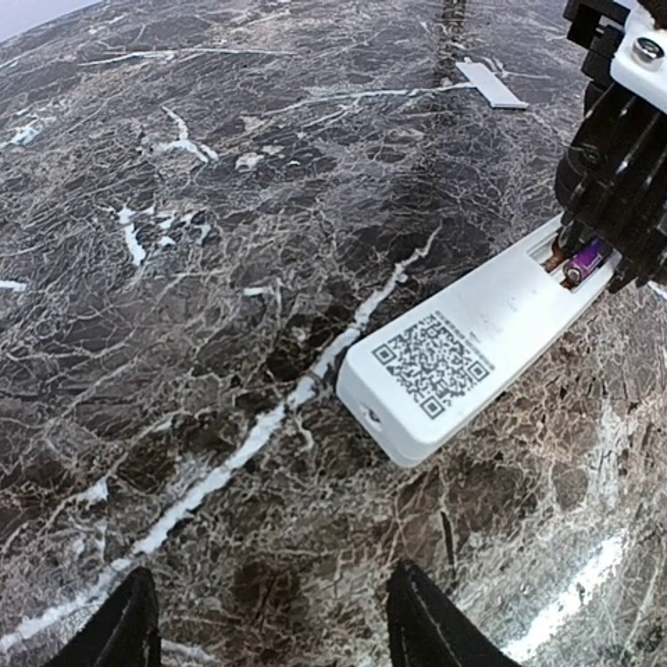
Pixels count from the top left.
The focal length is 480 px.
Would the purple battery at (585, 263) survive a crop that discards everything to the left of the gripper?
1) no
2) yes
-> 2) yes
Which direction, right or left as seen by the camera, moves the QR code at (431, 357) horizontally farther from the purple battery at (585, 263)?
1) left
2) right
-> 1) left
